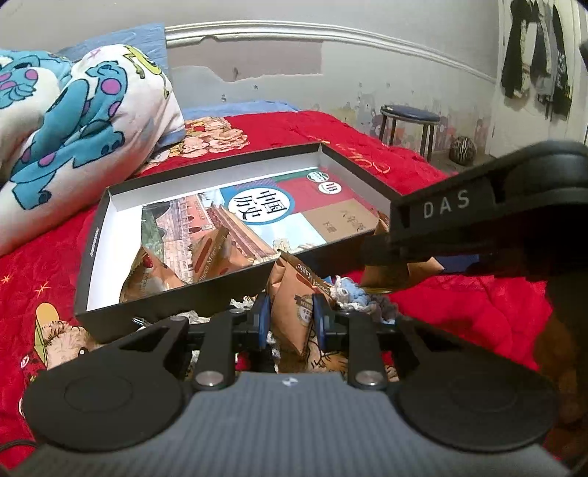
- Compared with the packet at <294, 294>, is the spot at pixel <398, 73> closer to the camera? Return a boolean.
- False
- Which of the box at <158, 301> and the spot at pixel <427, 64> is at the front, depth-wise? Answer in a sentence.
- In the depth comparison of the box at <158, 301> and the spot at pixel <427, 64>, the closer one is the box at <158, 301>.
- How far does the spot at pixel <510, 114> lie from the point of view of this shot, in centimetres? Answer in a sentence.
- Relative to the camera, the spot at pixel <510, 114> sits at a depth of 180.1 cm.
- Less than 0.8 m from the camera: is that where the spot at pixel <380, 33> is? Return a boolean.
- False
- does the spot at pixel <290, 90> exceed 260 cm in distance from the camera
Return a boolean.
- False
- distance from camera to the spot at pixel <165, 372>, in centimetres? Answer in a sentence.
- From the lens, the spot at pixel <165, 372> is about 5.8 cm away.
